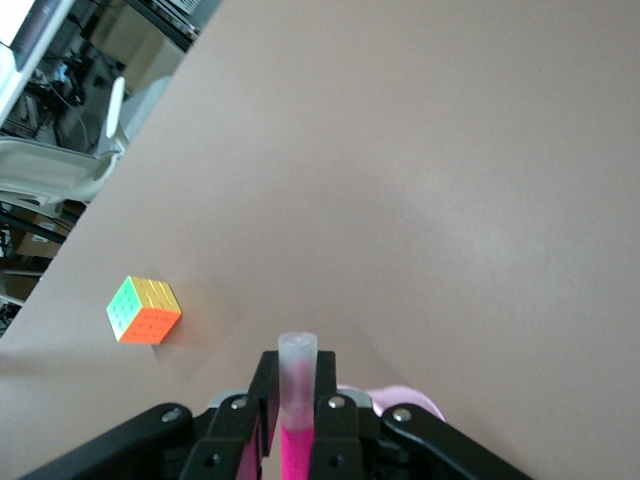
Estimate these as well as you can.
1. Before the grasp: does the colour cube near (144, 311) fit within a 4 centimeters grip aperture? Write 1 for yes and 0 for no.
0
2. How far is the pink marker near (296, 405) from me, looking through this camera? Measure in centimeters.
14.6 centimeters
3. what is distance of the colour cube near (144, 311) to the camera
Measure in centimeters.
47.3 centimeters
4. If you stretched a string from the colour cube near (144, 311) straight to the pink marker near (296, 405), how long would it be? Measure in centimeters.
38.8 centimeters
